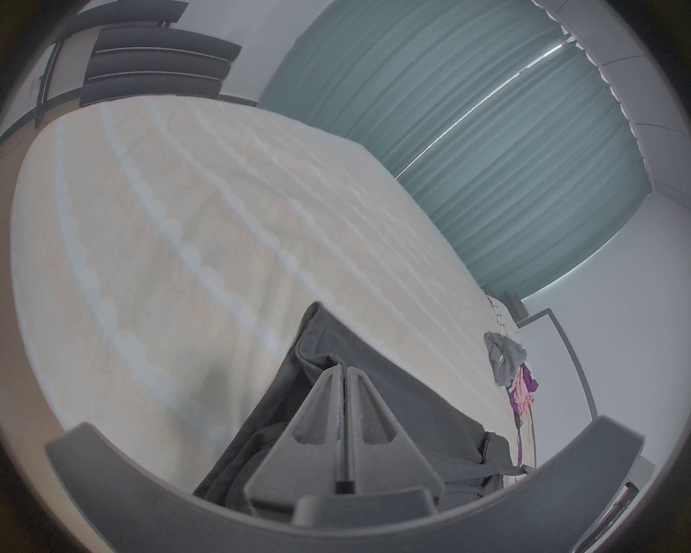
**Question:** Can you tell me whether the spot at (x=430, y=117) or the spot at (x=200, y=253) is closer to the camera?
**Answer:** spot at (x=200, y=253)

**Question:** The spot at (x=200, y=253) to the spot at (x=343, y=233), how far? I need it in metres.
**Answer:** 0.209

**Question:** If you stretched a string from the spot at (x=442, y=355) straight to the spot at (x=488, y=210), how long would it be? I need it in metres.
**Answer:** 1.536

